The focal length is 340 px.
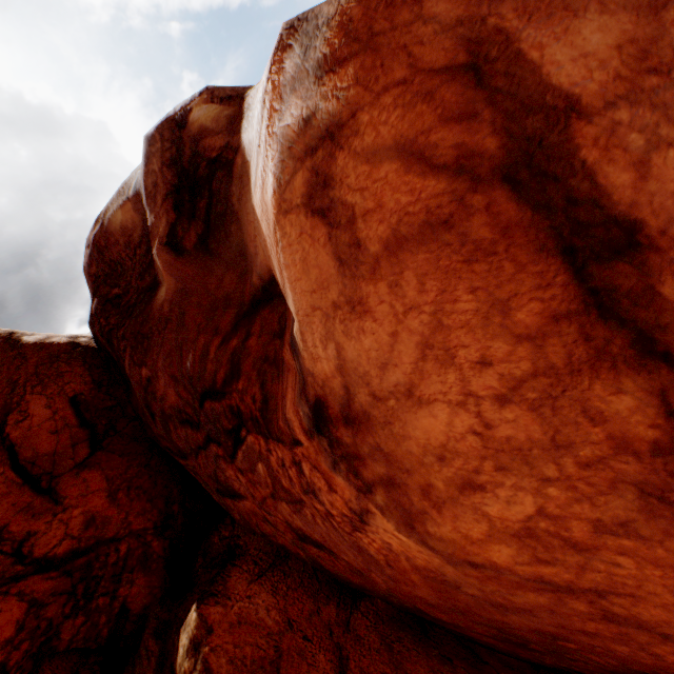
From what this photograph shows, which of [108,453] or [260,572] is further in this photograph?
[108,453]

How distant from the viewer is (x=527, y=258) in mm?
2404

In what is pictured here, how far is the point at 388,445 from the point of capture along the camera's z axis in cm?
365

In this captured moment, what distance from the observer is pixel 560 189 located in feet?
7.69

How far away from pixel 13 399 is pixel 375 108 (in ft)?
41.4

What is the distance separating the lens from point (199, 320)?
21.3 ft

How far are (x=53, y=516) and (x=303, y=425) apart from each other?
9053mm

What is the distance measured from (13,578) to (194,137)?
35.6 ft

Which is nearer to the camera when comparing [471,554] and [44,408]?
[471,554]

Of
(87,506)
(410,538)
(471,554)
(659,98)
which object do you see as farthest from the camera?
(87,506)

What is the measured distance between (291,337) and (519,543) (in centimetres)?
335

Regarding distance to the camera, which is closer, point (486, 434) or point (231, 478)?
point (486, 434)

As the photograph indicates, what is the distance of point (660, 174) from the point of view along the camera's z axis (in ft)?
7.45

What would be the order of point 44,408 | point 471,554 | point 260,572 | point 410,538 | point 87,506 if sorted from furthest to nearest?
1. point 44,408
2. point 87,506
3. point 260,572
4. point 410,538
5. point 471,554

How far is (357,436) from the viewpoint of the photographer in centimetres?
396

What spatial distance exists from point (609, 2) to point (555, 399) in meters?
3.44

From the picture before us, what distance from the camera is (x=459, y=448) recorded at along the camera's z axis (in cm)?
317

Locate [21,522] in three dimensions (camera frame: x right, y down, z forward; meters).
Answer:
(-8.04, 4.74, 8.59)

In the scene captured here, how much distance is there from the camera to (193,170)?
22.3 feet

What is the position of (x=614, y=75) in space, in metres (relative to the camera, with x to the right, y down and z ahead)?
(2.12, -2.00, 2.58)

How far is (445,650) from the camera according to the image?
6543mm

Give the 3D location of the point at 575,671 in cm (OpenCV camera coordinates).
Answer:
(384, 538, 542)

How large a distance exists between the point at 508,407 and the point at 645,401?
85 centimetres
